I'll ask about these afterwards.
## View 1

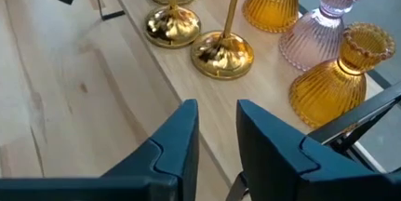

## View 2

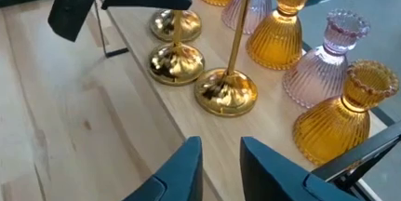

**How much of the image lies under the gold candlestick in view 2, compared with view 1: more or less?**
less

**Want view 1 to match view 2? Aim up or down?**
up

